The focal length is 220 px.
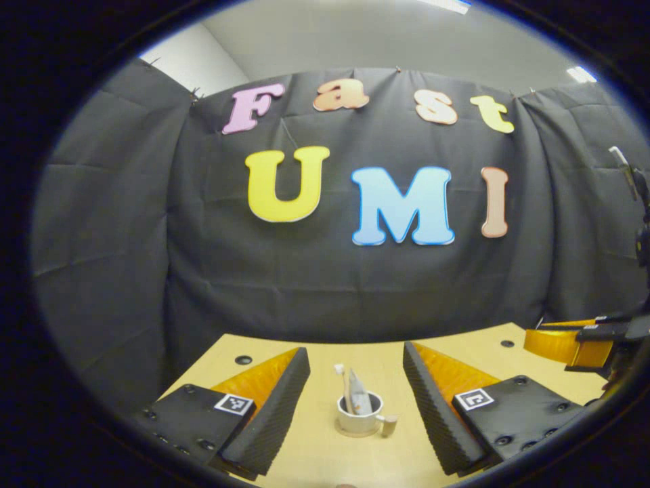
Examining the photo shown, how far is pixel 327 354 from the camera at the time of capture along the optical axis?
1.961 feet

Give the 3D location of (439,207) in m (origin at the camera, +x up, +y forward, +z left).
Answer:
(0.165, 0.752, -0.442)

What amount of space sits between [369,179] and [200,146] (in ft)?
2.909

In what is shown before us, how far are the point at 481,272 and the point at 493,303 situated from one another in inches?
7.71

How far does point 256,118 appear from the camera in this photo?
0.876 metres

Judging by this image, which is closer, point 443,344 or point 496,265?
point 443,344

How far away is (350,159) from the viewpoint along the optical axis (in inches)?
31.37

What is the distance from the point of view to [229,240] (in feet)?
2.789

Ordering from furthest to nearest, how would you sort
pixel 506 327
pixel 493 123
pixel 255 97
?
1. pixel 255 97
2. pixel 493 123
3. pixel 506 327

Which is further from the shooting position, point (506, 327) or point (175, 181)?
point (175, 181)

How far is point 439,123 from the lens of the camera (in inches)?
28.20

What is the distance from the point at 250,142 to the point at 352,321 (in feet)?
3.281

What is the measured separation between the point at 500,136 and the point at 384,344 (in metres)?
1.199

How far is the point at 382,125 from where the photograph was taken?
2.483ft

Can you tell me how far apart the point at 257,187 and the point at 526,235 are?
1.239 m

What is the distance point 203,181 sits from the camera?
872mm

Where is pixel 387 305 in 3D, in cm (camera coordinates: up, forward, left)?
(-27.5, 79.5, -24.2)

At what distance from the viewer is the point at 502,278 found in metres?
0.720

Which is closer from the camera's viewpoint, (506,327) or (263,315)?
(506,327)

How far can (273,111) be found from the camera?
86.6 cm

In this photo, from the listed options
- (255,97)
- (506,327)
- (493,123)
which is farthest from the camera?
(255,97)

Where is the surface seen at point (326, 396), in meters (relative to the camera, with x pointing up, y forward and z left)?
(-0.413, 0.397, 0.012)

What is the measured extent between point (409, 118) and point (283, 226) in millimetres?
753
